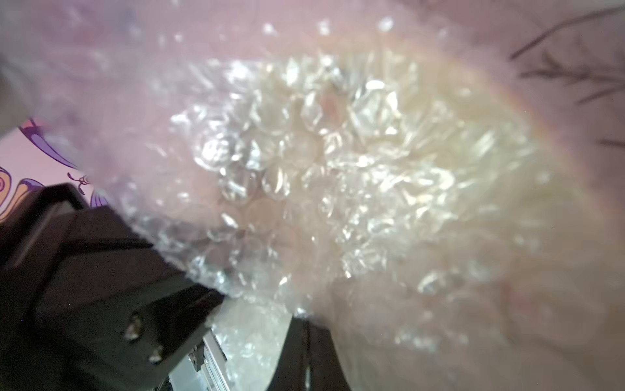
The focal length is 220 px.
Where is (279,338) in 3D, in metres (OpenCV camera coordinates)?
(-0.015, 0.070, 0.113)

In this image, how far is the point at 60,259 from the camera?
2.58 inches

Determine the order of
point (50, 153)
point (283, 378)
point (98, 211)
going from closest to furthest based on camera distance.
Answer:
point (283, 378), point (98, 211), point (50, 153)

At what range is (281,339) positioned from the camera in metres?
0.11

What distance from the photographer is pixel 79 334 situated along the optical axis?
6.2 cm

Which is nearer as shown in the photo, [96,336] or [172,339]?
[96,336]

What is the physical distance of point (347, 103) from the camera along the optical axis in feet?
0.19

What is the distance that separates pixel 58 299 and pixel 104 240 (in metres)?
0.02

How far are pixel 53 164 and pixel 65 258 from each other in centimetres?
56.8

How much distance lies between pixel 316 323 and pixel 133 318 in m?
0.06

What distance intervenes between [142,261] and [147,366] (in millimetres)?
47

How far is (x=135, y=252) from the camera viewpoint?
74mm

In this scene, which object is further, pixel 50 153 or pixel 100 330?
pixel 50 153

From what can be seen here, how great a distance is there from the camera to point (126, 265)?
0.07 m

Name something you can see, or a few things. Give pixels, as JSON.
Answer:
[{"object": "bubble wrap", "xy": [321, 162]}]

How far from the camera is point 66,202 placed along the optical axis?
0.292ft

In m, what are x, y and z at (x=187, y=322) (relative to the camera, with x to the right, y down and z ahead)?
(-0.055, 0.056, 0.101)

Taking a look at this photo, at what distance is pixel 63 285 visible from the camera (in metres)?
0.06
